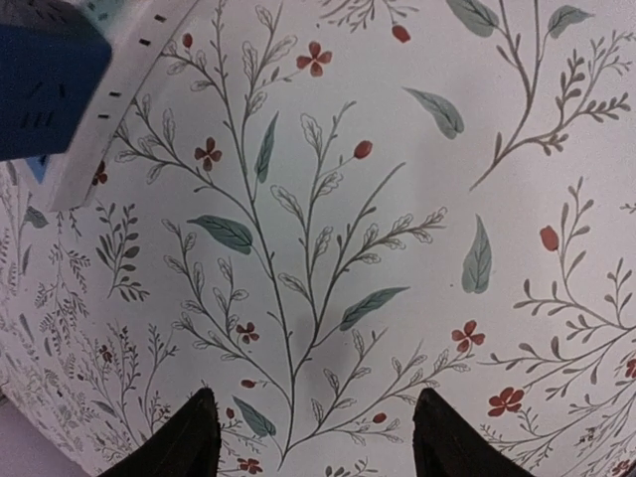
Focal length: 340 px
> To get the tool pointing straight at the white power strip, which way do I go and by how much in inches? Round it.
3 left and 5 up
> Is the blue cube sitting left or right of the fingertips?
left
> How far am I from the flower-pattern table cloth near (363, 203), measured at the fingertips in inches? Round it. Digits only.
3
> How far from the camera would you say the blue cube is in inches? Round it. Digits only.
3
